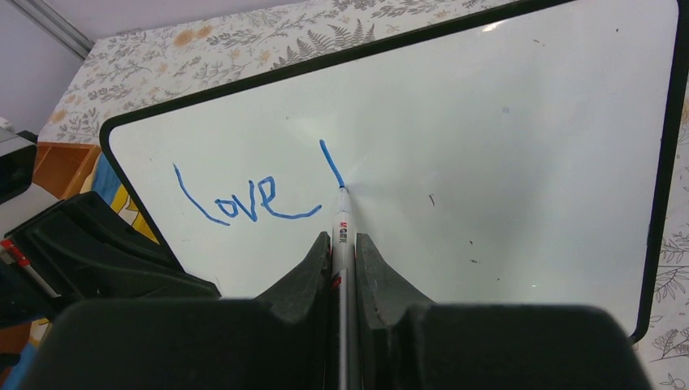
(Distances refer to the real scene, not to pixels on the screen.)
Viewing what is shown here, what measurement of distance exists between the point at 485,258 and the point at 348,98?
118 millimetres

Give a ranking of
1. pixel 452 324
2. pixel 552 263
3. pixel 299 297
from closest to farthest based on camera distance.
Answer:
pixel 452 324
pixel 299 297
pixel 552 263

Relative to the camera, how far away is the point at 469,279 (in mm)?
210

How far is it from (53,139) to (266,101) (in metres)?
0.60

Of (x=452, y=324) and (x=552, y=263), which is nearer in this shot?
(x=452, y=324)

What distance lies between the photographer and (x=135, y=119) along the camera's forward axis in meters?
0.20

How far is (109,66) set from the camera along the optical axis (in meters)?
0.62

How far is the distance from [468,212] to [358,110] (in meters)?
0.08

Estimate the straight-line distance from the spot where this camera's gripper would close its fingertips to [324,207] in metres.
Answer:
0.06

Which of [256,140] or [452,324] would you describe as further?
[256,140]

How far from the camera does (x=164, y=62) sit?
573 mm

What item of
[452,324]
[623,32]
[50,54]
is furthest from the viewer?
[50,54]

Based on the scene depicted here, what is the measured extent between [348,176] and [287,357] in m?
0.15

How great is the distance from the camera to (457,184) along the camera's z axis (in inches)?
7.18

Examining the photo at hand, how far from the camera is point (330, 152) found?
0.615 ft

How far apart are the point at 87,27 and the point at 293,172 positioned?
2.407 ft

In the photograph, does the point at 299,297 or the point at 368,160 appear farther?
the point at 368,160

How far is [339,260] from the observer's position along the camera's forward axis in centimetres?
12.6

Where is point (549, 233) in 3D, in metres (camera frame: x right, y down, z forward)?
(0.107, 0.018, 0.186)

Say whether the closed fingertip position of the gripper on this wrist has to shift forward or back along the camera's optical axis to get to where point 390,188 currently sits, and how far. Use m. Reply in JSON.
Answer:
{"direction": "forward", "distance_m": 0.042}

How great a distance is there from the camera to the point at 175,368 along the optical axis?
0.097 ft

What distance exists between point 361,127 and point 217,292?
0.557 feet

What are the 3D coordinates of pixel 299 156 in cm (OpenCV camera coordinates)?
(-2.7, -2.3, 19.2)

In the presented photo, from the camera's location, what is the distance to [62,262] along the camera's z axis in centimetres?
23.2

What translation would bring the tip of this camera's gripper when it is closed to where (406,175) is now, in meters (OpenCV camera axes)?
(0.032, -0.031, 0.036)

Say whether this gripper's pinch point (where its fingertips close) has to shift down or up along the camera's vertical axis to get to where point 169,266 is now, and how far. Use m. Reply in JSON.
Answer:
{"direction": "down", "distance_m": 0.031}

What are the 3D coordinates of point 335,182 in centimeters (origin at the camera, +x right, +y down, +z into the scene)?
(-0.7, -0.9, 19.6)
